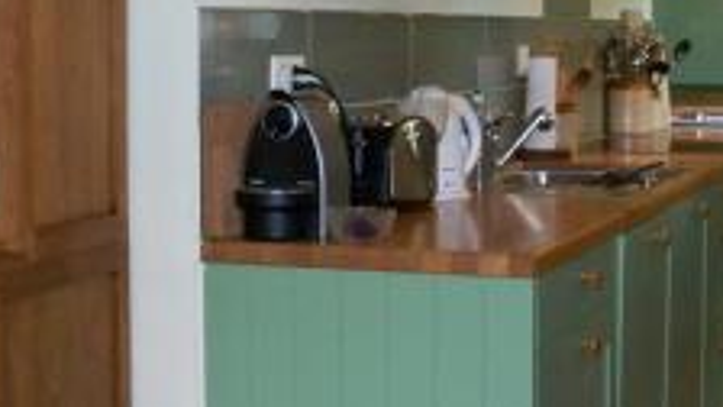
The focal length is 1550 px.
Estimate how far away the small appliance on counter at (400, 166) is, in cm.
326.3
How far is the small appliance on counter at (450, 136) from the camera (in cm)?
356.4
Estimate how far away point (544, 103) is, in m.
4.56
